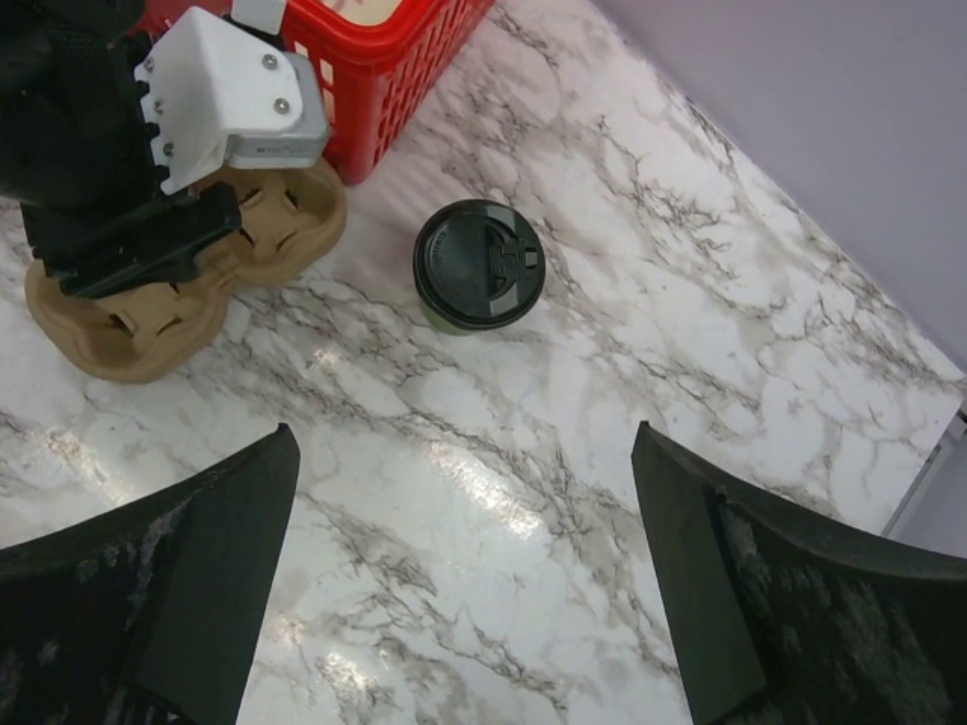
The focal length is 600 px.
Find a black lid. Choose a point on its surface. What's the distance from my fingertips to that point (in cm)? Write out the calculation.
Where the fingertips would meet: pixel (463, 444), depth: about 14.9 cm
Black lid: pixel (478, 257), depth: about 39.0 cm
Ahead = object depth - fingertip depth = 39.0 - 14.9 = 24.1 cm
Right of the fingertips: about 0.0 cm
Down from the fingertips: about -9.1 cm
Straight-line distance = sqrt(ahead^2 + right^2 + down^2) = sqrt(24.1^2 + 0.0^2 + (-9.1)^2) = 25.8 cm
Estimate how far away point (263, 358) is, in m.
0.465
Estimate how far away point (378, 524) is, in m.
0.466
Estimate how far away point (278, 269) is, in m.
0.406
